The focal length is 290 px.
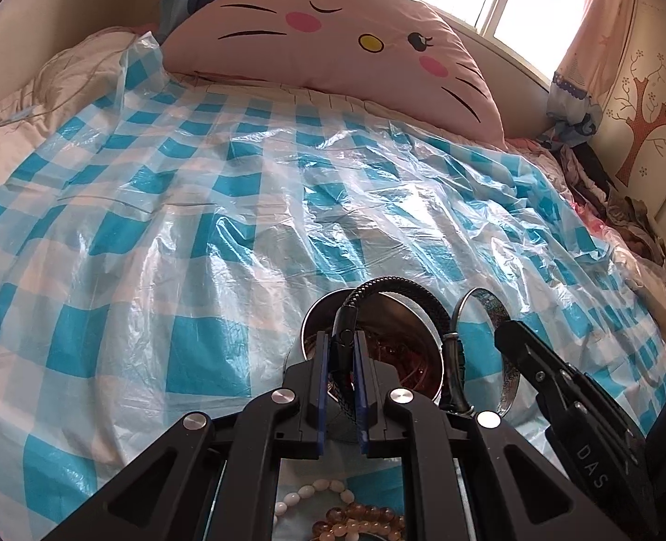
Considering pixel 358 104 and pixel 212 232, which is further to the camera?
pixel 358 104

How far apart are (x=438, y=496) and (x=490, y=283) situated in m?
0.283

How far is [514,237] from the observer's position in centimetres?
41.9

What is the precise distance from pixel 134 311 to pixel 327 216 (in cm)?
22.1

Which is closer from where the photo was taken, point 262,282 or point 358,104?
point 262,282

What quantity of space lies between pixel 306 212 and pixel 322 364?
0.236 metres

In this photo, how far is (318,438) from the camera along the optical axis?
0.066m

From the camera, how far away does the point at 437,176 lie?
51.9cm

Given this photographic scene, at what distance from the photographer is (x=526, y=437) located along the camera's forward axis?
182mm

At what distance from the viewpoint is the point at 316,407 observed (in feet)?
0.246

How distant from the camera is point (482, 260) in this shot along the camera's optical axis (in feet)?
1.017

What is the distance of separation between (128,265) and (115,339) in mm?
66

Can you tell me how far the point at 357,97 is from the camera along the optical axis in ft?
2.297

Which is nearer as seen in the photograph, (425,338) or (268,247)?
(425,338)

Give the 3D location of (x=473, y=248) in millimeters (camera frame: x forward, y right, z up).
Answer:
(318, 171, 27)

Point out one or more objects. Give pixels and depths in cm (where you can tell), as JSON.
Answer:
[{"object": "open round metal tin", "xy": [311, 326]}, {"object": "crinkled blue-and-white checked plastic sheet", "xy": [176, 268], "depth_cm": 20.4}, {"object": "big pink cat-face pillow", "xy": [338, 36], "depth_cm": 58.1}, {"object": "silver bangle", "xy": [483, 297]}, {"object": "black braided bracelet", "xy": [401, 285]}]

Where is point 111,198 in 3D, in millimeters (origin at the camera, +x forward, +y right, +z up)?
(229, -235, 76)

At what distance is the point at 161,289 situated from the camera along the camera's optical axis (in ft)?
0.610
